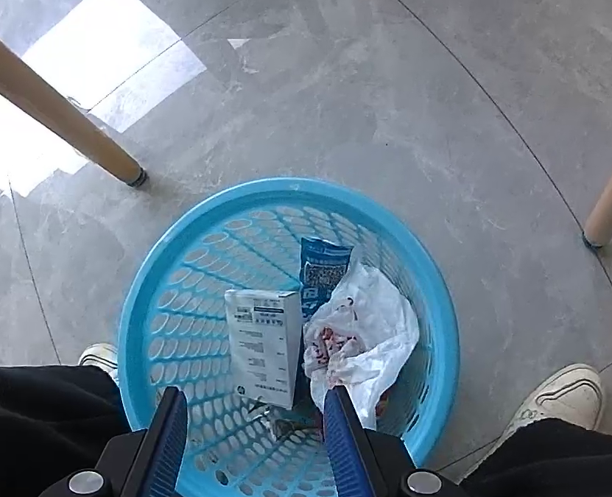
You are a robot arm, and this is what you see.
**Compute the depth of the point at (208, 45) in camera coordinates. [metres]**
Somewhere near 0.702 m.

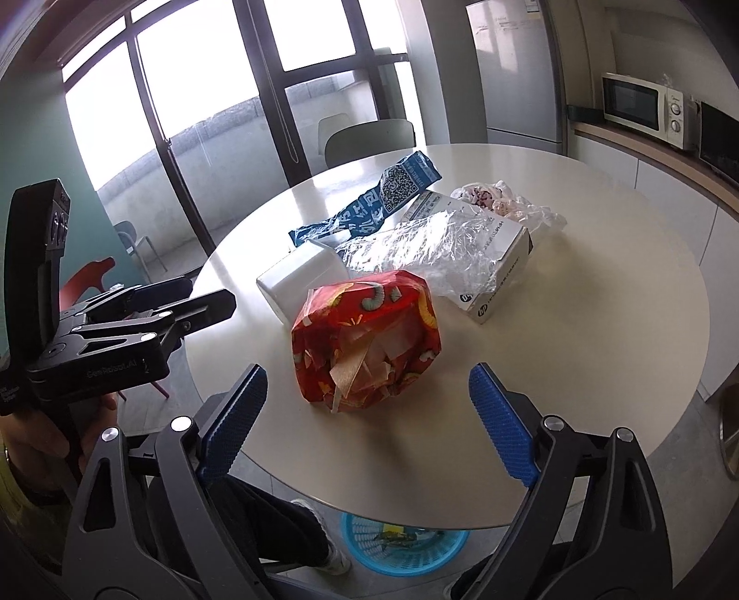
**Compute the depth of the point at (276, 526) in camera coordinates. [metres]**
Somewhere near 0.397 m.

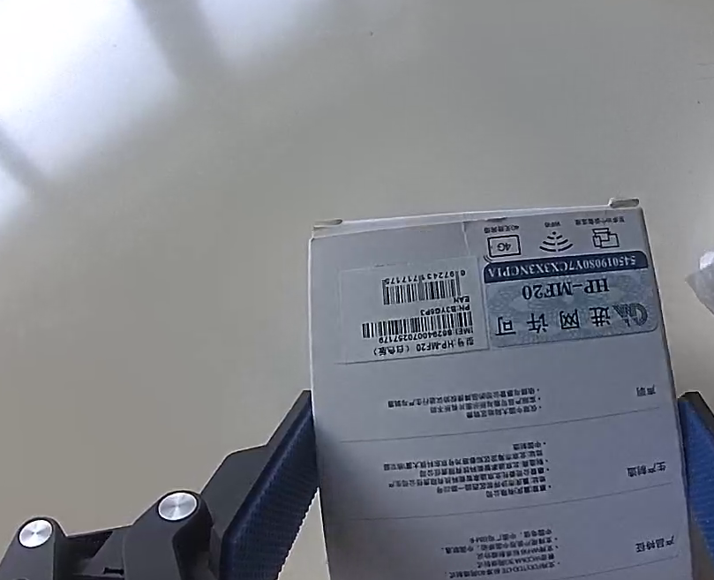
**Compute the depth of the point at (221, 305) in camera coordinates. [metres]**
Somewhere near 0.179 m.

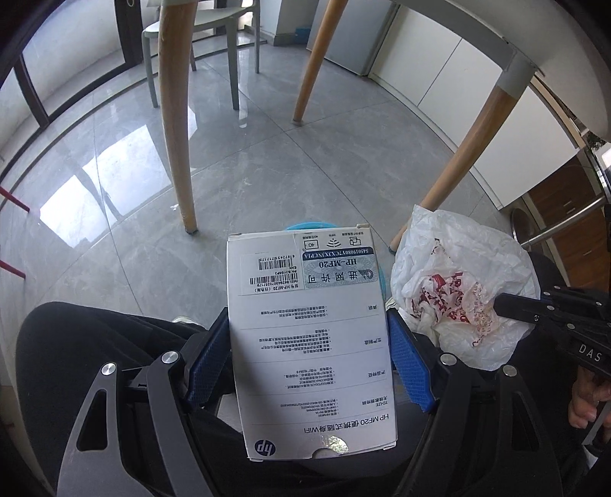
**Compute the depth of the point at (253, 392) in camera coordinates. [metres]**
Somewhere near 0.090 m.

